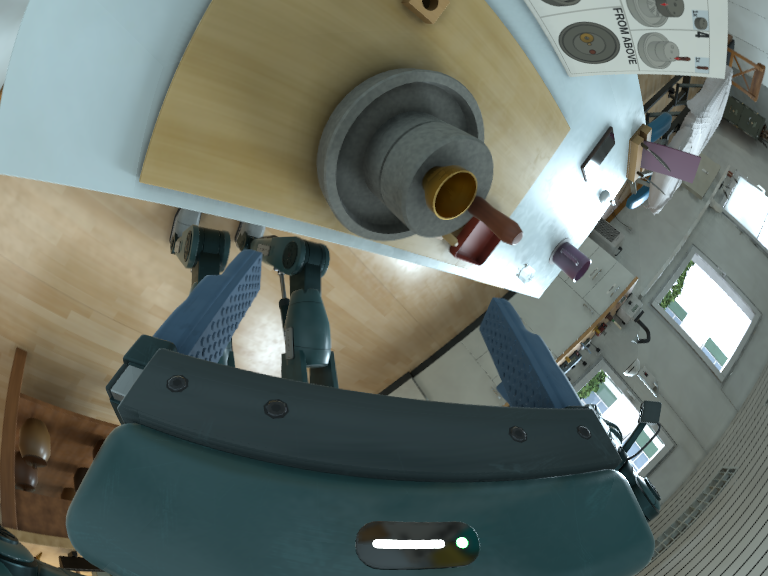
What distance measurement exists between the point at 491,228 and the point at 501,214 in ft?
0.06

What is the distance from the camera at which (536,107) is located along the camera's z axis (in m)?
0.46

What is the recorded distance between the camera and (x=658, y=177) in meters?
1.53

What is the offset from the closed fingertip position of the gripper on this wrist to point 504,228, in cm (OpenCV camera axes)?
(12.6, -6.3, 16.3)

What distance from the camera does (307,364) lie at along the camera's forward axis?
73.6 cm

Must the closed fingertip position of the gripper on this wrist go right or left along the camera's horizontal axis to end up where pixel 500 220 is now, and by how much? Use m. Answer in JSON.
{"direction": "right", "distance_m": 0.124}

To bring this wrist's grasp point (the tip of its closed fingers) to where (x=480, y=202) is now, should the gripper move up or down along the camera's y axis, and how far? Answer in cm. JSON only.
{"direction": "up", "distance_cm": 9.7}

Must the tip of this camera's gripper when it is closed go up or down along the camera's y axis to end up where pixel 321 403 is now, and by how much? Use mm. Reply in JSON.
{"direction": "down", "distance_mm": 20}

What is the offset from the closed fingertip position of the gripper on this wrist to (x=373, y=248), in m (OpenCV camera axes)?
(-0.014, -0.065, 0.365)

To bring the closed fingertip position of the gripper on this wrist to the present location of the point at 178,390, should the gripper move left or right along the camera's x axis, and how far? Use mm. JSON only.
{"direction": "left", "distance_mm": 36}

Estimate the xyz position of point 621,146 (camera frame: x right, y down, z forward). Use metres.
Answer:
(0.693, -0.413, 0.715)

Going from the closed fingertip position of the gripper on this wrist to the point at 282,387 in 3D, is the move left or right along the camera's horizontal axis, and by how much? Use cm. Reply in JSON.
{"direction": "left", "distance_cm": 1.7}

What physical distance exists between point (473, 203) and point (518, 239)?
2.59 inches

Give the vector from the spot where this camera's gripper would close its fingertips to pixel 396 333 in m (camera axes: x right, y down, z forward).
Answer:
(0.092, 0.320, 2.146)

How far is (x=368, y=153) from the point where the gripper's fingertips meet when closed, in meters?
0.24

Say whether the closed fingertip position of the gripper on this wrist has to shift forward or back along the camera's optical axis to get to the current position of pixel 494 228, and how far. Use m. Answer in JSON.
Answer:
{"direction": "forward", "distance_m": 0.174}

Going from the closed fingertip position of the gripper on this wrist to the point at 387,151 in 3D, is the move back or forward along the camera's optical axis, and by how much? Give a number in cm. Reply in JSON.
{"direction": "forward", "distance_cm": 16.4}

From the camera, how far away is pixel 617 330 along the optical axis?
258.9 centimetres

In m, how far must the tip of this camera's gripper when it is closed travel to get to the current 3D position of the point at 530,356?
0.07

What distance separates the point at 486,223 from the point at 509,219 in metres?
0.03
